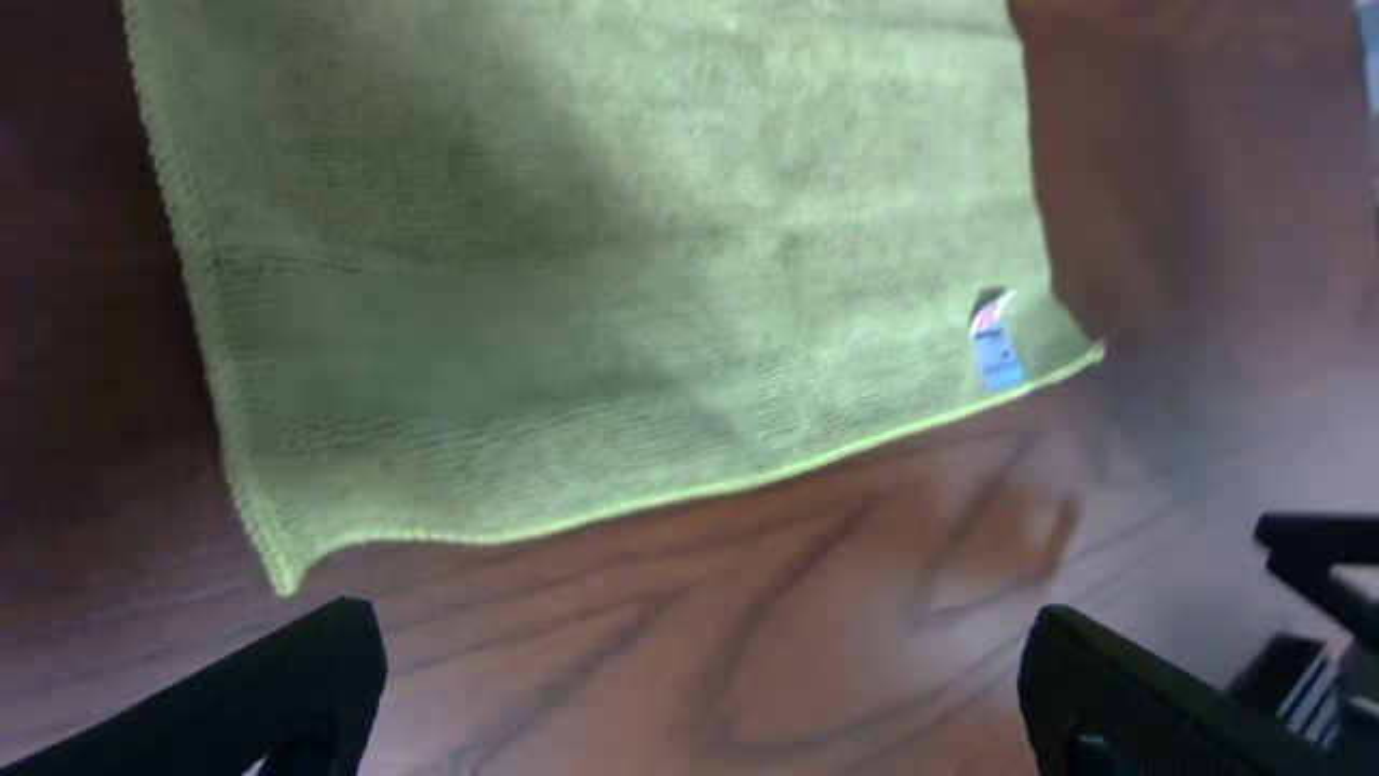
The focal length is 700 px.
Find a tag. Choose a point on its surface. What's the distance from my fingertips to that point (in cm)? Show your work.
Where the fingertips would meet: at (687, 636), depth ≈ 9.5 cm
Tag: at (998, 363), depth ≈ 27.2 cm
Ahead = object depth - fingertip depth = 27.2 - 9.5 = 17.7 cm
Right of the fingertips ≈ 11.9 cm
Down from the fingertips ≈ -4.4 cm
Straight-line distance = √(ahead² + right² + down²) = √(17.7² + 11.9² + (-4.4)²) = 21.8 cm
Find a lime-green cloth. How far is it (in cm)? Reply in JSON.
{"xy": [600, 236], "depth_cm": 17.8}
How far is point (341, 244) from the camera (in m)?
0.140
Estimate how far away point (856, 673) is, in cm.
23.2
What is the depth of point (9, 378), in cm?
11.8
